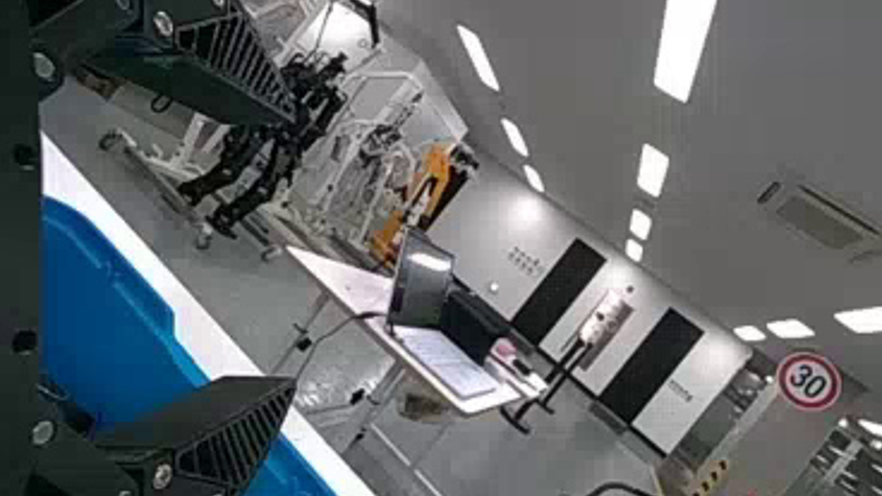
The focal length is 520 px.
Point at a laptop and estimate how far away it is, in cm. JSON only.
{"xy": [423, 281], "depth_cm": 134.6}
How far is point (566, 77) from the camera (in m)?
4.686
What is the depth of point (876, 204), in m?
3.246
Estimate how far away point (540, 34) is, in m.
4.339
